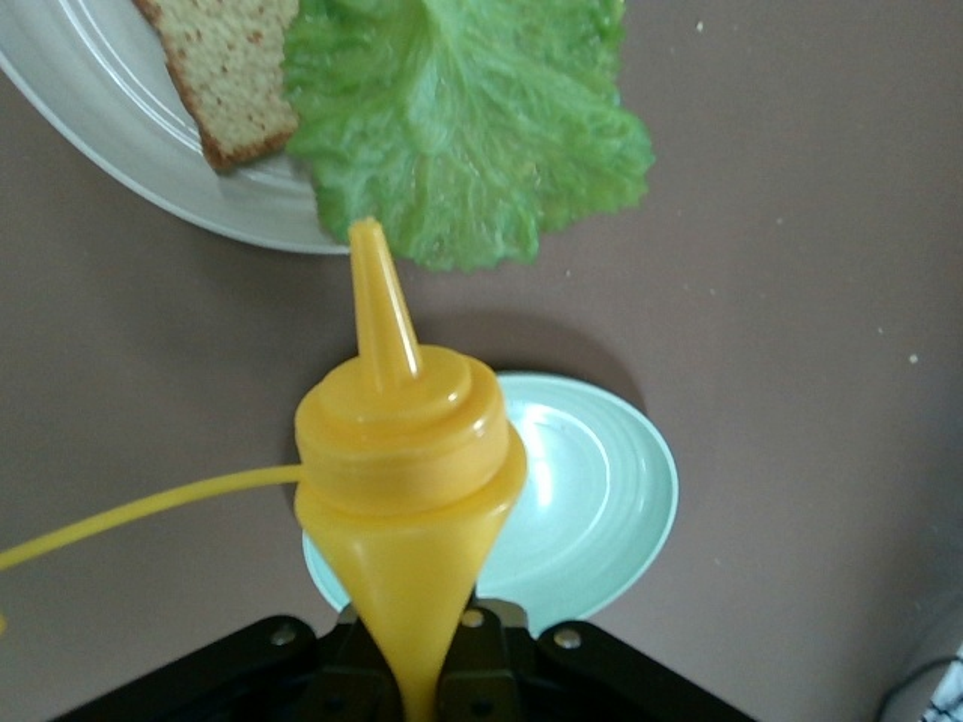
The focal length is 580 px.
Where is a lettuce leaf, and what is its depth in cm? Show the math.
Pixel: (467, 124)
Endpoints: (294, 135), (647, 135)
Apparent size = 647 - 294 = 353 px
Physical size ~ 11.4 cm
Distance = focal length * physical size / apparent size = 580 * 11.4 / 353 = 18.7 cm
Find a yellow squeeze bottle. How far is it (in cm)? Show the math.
Pixel: (413, 452)
Endpoints: (296, 442), (511, 507)
Apparent size = sqrt((511 - 296)**2 + (507 - 442)**2) = 225 px
Physical size ~ 3.9 cm
Distance = focal length * physical size / apparent size = 580 * 3.9 / 225 = 10.1 cm
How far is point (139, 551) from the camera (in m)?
0.308
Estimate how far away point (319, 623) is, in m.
0.362
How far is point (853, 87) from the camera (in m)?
0.248
